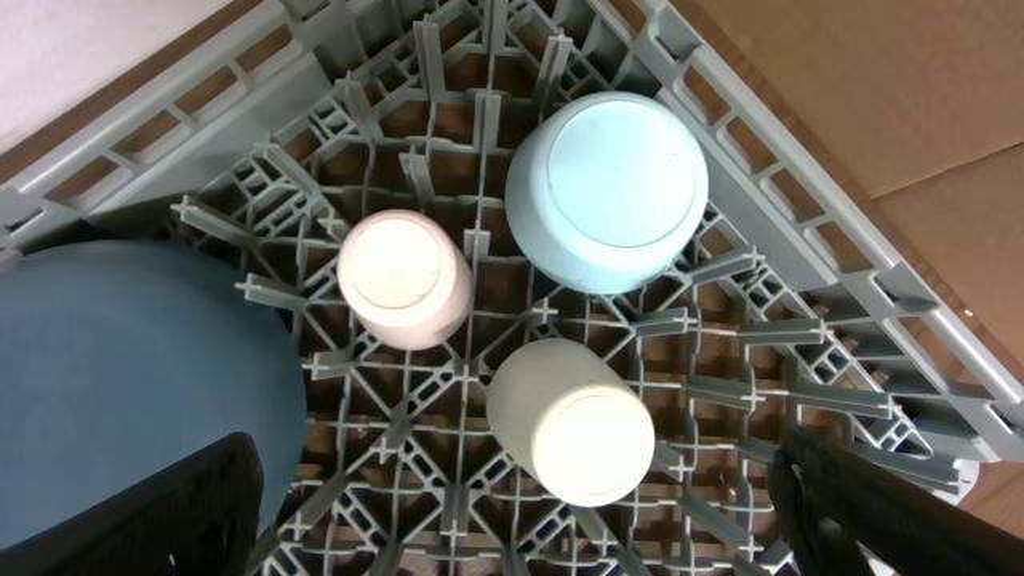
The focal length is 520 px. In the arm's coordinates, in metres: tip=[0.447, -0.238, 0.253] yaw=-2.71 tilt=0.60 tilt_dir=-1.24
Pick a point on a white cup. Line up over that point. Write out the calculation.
White cup: at (567, 415)
Going straight down, the gripper lands at: (484, 404)
Error right in the image ~ 0.034 m
Error up in the image ~ 0.001 m
Image right, in the arm's axes = (cos(yaw), sin(yaw)) = (cos(-2.71), sin(-2.71)) = (-0.908, -0.418)
Image up, in the arm's axes = (-sin(yaw), cos(yaw)) = (0.418, -0.908)
Move = error right * image right + error up * image up = 0.034 * (-0.908, -0.418) + 0.001 * (0.418, -0.908) = (-0.030, -0.015) m
Goal = tip + move = (0.447, -0.238) + (-0.030, -0.015) = (0.417, -0.253) m
Distance to move = sqrt((-0.030)**2 + (-0.015)**2) = 0.034 m
Lined up before moving (within 0.02 m)? 0.034 >= 0.02, so no
